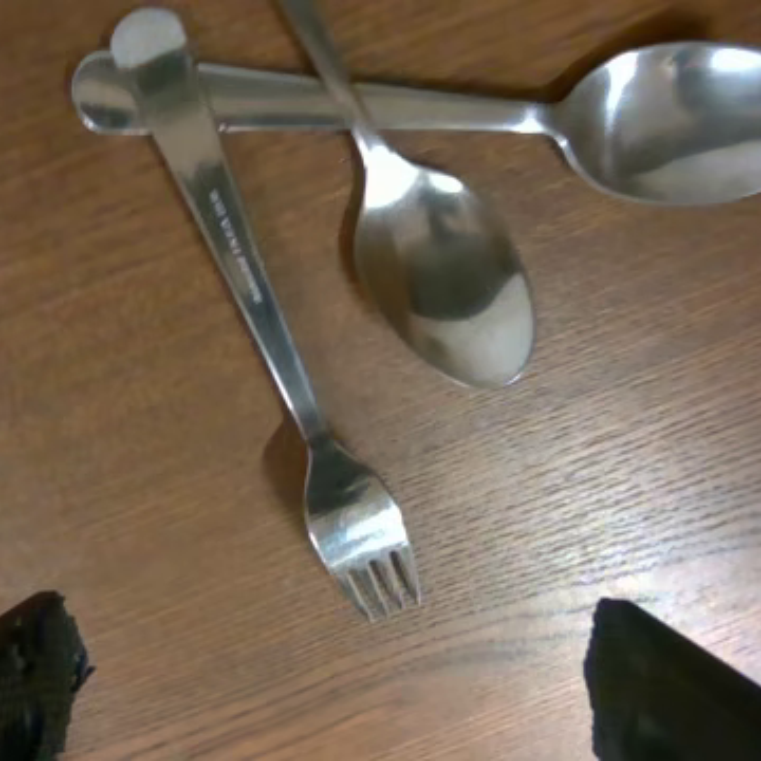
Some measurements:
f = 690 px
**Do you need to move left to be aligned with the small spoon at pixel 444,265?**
no

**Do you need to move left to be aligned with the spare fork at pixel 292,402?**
yes

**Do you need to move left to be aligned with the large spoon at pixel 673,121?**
no

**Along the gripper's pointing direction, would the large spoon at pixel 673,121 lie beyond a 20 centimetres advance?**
no

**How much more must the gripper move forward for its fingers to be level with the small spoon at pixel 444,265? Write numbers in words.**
ten centimetres

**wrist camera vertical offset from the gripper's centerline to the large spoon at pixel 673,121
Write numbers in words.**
up: six centimetres

